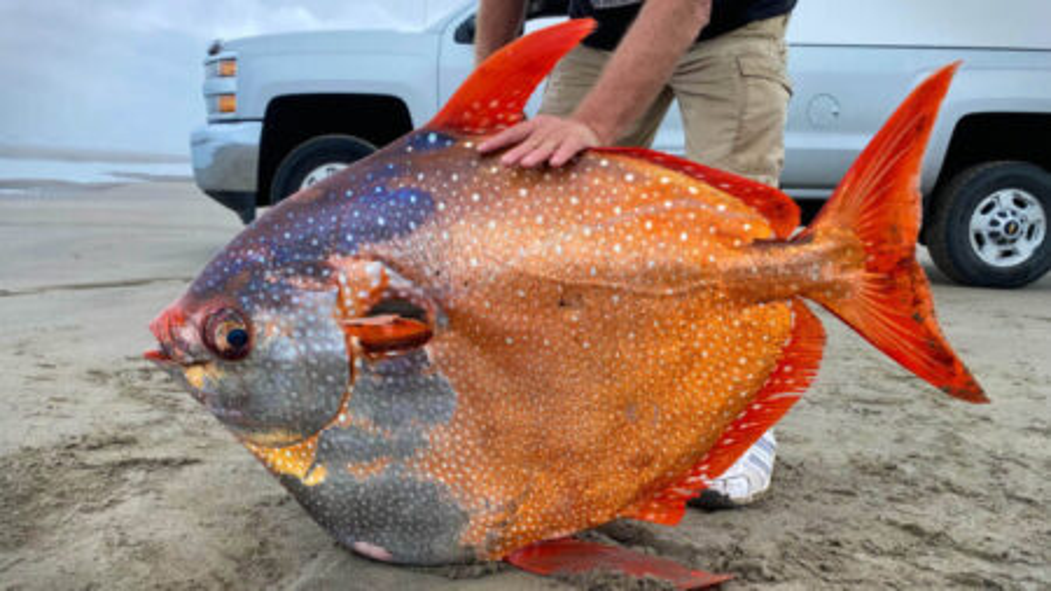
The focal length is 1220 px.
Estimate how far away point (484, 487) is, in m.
1.368
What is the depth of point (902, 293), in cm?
133.1
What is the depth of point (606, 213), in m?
1.348
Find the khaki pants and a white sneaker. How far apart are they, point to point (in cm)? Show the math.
Khaki pants: pixel (706, 99), depth ≈ 186.5 cm
White sneaker: pixel (741, 477), depth ≈ 171.4 cm
Offset across the image ≈ 55.4 cm
Depth offset = 186.5 - 171.4 = 15.1 cm
Straight-line distance = √(offset across the image² + depth offset²) = √(55.4² + 15.1²) = 57.4 cm
